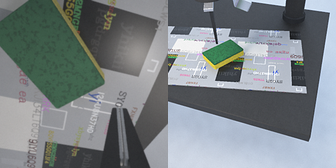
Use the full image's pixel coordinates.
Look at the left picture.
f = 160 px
From the wrist camera view, how far is the sponge from the fingertips?
105 mm.

